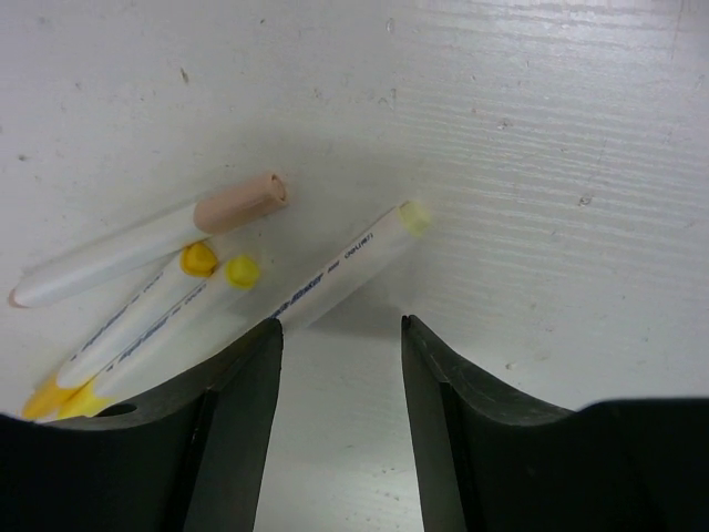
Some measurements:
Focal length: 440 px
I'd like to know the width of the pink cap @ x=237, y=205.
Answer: My estimate is 13 millimeters.
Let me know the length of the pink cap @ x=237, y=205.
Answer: 33 millimeters.
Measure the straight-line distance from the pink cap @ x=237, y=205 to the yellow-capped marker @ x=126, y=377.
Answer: approx 99 millimeters
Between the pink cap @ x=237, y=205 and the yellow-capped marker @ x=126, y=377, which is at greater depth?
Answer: The yellow-capped marker lies farther out.
